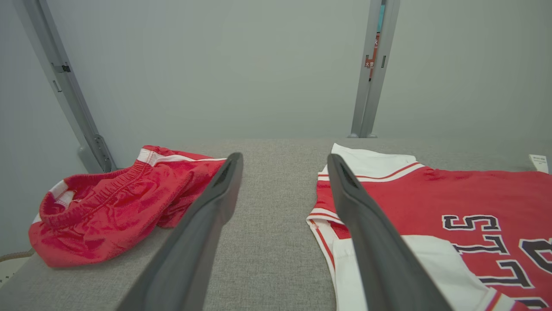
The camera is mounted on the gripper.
The spot at <347, 52> appears at a camera distance of 62.4 cm.
The Euclidean distance from the spot at <286, 188> to the spot at <89, 299> measures 23.6 cm.
Of the two, the spot at <286, 188> and the spot at <89, 299>, the farther is the spot at <286, 188>.
Going straight from the spot at <449, 146> to the spot at <332, 286> covers 38.5 cm.
